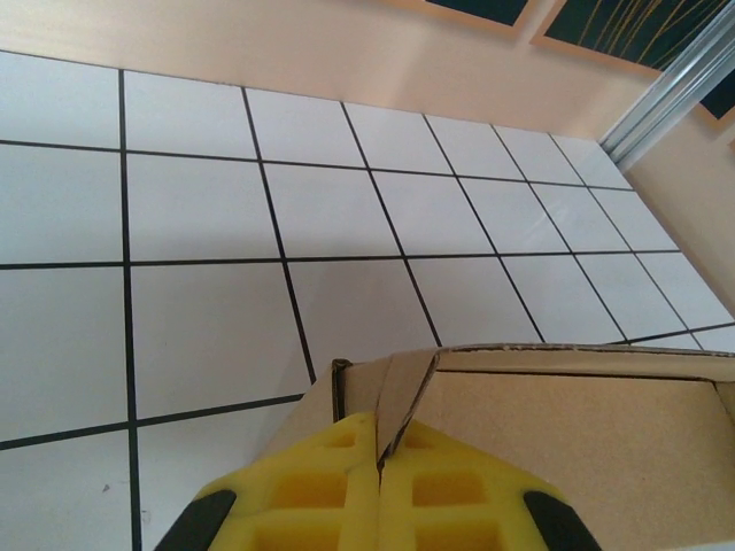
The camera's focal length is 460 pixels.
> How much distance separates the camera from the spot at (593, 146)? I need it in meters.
Close to 0.627 m.
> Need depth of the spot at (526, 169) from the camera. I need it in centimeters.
About 52.1 cm from the camera.
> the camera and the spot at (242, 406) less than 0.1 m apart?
no
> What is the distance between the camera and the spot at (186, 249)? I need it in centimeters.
The depth is 29.9 cm.
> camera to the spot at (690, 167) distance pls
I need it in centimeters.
Roughly 57.3 cm from the viewpoint.
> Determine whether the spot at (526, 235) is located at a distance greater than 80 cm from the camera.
no
